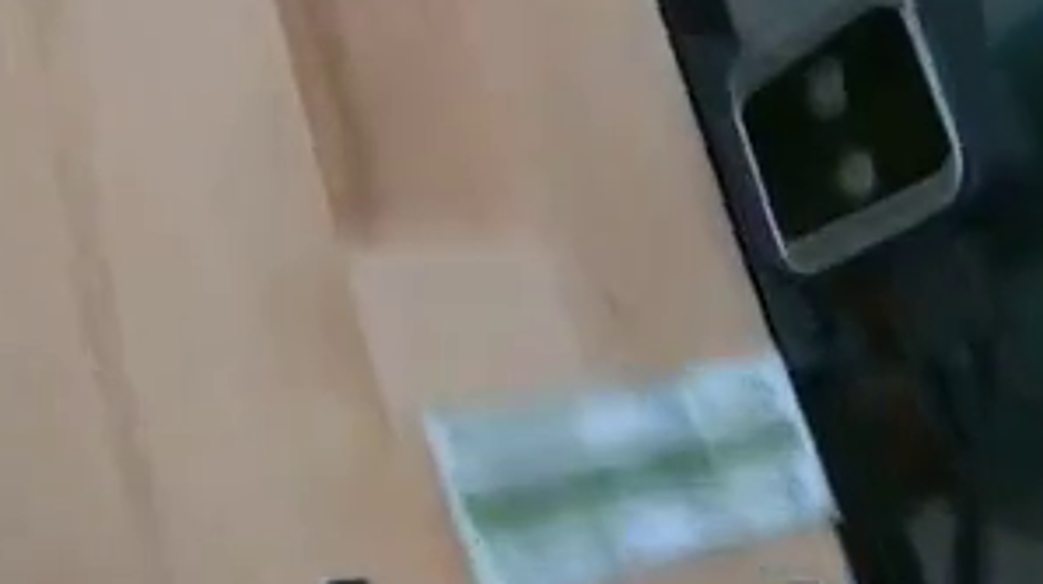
**Question:** Quick check: the green-and-white strip packet wider than 0.02 metres? Answer yes or no.
**Answer:** yes

**Question:** depth from camera for the green-and-white strip packet
Measure in metres. No need to be exact.
**Answer:** 0.21

